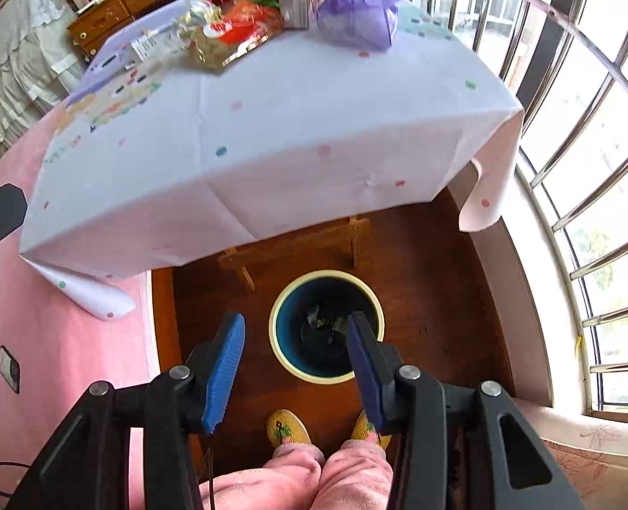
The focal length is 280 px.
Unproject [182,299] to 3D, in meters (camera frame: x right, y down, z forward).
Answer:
(-0.445, 0.157, 0.886)

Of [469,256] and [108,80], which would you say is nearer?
[108,80]

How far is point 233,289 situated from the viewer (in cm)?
88.9

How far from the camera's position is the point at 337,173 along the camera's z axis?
0.257 m

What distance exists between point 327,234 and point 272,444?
62.3 centimetres

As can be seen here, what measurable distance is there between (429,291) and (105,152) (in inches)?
33.63

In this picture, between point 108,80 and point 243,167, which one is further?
point 108,80

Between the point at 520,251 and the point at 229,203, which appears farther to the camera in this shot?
the point at 520,251

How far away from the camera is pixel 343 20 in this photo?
23.6 cm

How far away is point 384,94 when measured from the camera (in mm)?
231

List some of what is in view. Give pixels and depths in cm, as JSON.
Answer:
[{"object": "round waste bin", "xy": [327, 323], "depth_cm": 79.1}]

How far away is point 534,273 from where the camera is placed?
47.6 centimetres

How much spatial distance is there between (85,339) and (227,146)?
1.417ft

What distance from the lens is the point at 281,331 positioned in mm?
644

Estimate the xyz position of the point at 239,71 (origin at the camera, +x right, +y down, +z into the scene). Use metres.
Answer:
(-0.083, -0.212, 0.269)

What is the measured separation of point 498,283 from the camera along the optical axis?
2.079 ft

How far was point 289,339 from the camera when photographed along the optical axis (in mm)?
694

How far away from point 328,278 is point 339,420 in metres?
0.451
